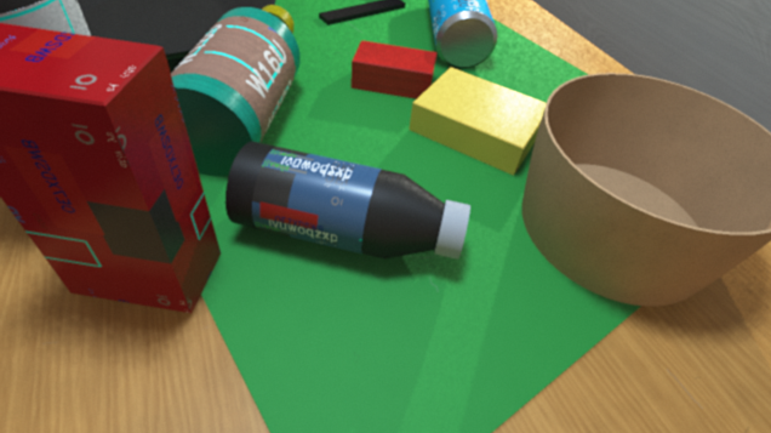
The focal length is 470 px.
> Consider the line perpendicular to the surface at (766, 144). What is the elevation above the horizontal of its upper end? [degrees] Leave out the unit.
3
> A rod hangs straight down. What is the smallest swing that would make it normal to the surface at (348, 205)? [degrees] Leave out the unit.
42
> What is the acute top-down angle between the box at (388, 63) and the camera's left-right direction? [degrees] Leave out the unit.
10
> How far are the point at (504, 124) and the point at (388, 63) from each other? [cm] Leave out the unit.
10.6
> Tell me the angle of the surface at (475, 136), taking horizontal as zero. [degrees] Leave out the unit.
89
